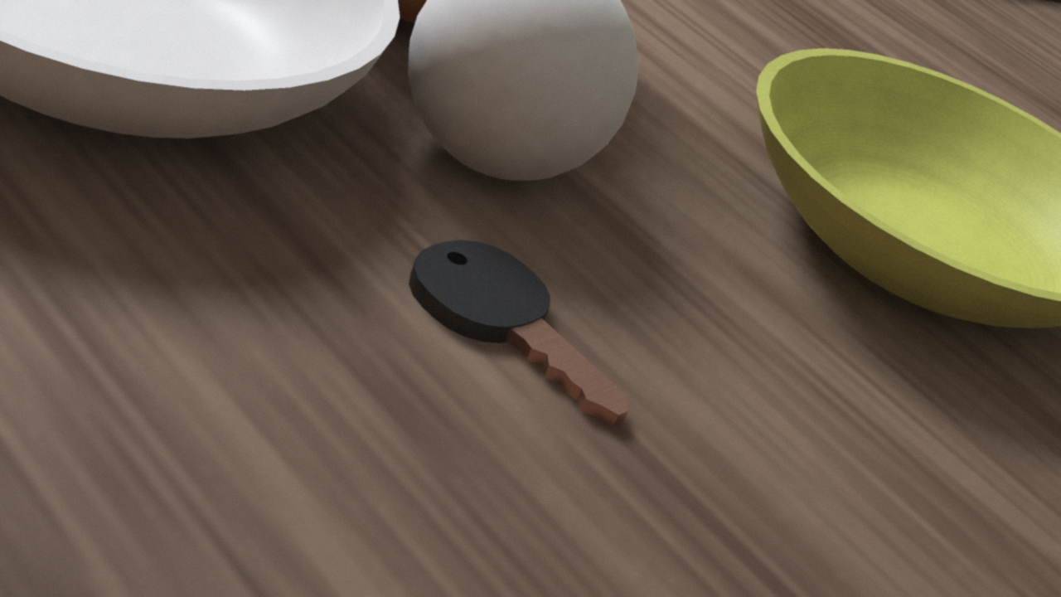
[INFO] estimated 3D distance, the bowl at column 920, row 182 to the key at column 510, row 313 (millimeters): 142
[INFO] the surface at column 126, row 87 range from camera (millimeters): 258
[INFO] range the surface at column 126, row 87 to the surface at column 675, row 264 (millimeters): 116
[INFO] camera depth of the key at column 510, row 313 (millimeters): 278
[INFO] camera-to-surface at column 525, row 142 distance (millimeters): 299
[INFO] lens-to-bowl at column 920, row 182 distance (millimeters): 377
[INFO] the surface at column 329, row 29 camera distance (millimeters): 322
